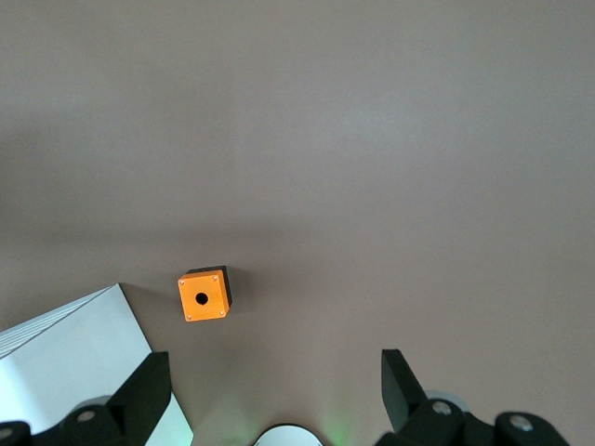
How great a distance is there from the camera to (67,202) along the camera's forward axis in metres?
0.659

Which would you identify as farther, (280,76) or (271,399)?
(271,399)

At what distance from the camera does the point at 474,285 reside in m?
0.667

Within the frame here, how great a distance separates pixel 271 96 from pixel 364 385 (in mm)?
575

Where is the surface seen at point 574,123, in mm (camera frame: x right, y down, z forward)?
(472, -175, 613)

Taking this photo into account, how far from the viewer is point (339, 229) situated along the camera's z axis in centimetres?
65.6

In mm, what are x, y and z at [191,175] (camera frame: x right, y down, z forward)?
(-195, -89, 646)

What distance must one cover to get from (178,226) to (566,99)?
0.713 meters

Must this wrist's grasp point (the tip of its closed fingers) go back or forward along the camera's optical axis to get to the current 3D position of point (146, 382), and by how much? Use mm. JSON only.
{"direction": "back", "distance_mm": 38}

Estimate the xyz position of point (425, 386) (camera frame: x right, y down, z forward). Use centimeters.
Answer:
(24.8, 31.9, 70.5)

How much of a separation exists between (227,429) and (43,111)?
0.701 m

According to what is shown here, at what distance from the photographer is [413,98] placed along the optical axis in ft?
2.013

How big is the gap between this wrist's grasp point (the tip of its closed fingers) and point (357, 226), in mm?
507

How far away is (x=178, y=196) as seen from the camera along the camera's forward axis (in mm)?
653

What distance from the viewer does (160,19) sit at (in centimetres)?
60.2

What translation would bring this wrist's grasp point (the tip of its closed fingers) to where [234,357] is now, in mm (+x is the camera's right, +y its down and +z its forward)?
(-117, 201, 541)

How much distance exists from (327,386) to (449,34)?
676 mm

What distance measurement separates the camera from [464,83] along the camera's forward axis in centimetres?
60.7

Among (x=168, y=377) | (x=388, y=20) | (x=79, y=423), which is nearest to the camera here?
(x=79, y=423)

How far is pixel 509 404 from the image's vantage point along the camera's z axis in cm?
70.7

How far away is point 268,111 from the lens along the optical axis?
0.624 meters

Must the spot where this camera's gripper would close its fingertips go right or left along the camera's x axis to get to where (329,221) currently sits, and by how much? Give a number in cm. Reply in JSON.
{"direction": "right", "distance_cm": 6.5}

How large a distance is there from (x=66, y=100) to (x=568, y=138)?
0.880m

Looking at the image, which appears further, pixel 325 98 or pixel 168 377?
pixel 325 98

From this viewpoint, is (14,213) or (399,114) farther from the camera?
(14,213)

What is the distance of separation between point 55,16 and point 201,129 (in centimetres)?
30.6

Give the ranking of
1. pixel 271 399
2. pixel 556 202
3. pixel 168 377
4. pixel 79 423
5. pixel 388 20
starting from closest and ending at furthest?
pixel 79 423
pixel 168 377
pixel 388 20
pixel 556 202
pixel 271 399
